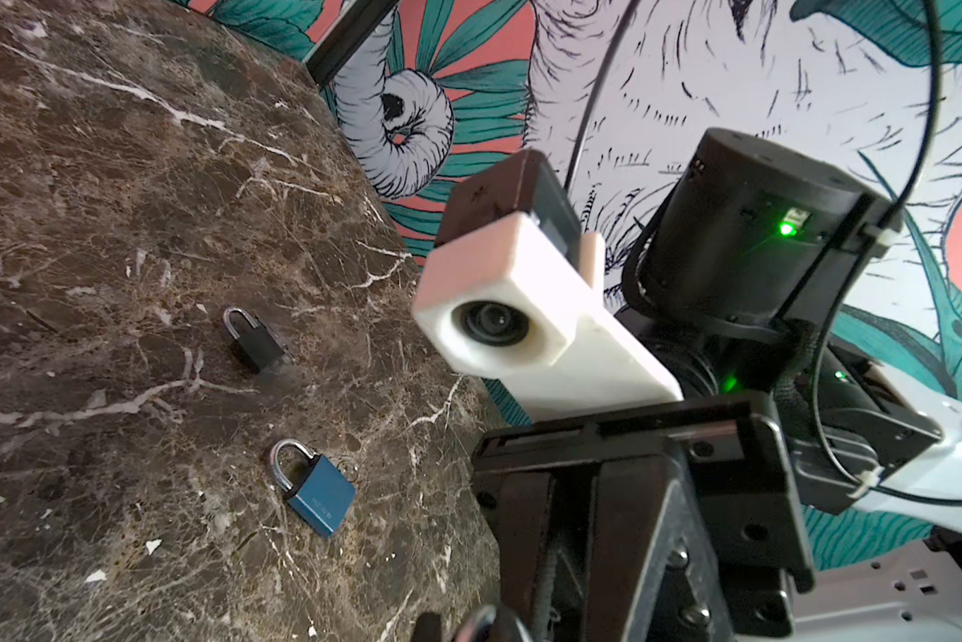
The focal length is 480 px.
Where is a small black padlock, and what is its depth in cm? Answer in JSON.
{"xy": [254, 346], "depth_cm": 36.4}
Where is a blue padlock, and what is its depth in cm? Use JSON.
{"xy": [320, 499], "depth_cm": 34.5}
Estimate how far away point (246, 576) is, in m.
0.29
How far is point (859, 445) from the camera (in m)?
0.21
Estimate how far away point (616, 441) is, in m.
0.14
